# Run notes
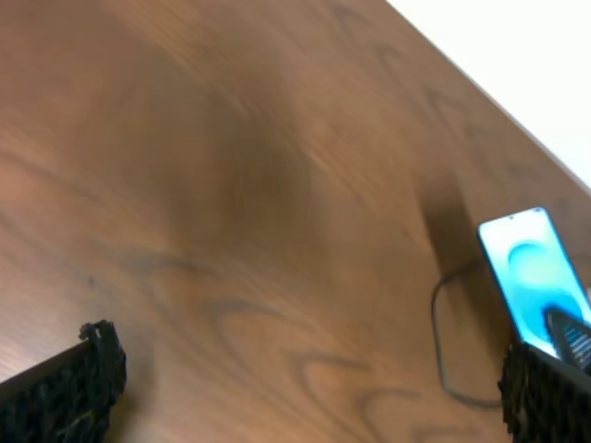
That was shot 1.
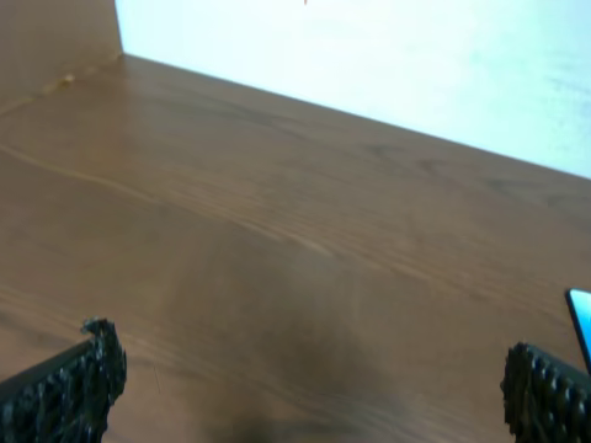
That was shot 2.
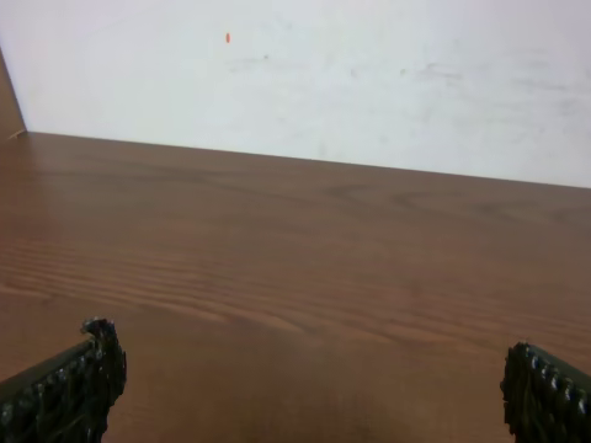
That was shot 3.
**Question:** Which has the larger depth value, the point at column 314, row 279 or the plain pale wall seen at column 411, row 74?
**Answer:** Looks like the plain pale wall seen at column 411, row 74.

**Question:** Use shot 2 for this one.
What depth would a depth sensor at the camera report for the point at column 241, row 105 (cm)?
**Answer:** Roughly 70 centimetres.

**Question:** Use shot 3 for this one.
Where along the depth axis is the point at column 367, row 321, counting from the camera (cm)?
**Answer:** About 33 centimetres.

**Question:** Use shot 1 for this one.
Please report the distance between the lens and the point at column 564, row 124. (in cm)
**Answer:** Roughly 68 centimetres.

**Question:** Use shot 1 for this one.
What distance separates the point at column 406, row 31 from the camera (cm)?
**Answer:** Approximately 65 centimetres.

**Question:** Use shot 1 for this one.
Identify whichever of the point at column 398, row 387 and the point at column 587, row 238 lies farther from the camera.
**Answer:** The point at column 587, row 238 lies farther out.

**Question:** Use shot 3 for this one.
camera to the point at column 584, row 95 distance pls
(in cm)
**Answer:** Depth: 51 centimetres.

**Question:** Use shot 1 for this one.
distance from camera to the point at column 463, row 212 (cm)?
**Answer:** The point at column 463, row 212 sits about 61 centimetres away.

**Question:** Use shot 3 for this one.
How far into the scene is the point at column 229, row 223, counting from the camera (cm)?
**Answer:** The point at column 229, row 223 sits about 46 centimetres away.

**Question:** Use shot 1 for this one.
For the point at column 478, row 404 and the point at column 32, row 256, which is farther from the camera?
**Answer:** The point at column 478, row 404 is deeper.

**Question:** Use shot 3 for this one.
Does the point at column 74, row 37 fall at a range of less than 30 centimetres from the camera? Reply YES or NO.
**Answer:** NO.

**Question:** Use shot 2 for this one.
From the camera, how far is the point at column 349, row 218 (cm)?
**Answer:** Roughly 52 centimetres from the viewpoint.

